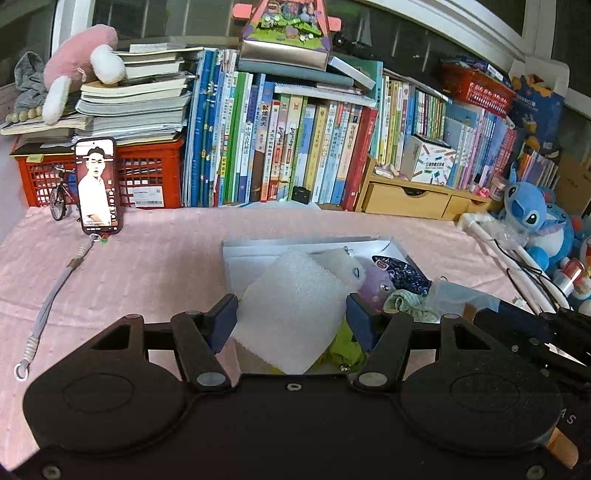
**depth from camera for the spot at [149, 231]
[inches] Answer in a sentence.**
The spot at [149, 231] appears at a camera distance of 16.6 inches.

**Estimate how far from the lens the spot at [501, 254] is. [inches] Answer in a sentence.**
The photo places the spot at [501, 254] at a depth of 19.8 inches.

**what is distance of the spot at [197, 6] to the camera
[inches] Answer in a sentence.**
The spot at [197, 6] lies at roughly 19.8 inches from the camera.

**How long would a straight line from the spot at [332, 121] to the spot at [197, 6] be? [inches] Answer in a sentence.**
The 3D distance between the spot at [332, 121] and the spot at [197, 6] comes to 19.4 inches.

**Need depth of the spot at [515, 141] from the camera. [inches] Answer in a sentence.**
The spot at [515, 141] appears at a camera distance of 23.0 inches.

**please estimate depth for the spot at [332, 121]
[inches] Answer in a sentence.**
The range from the camera to the spot at [332, 121] is 20.2 inches.

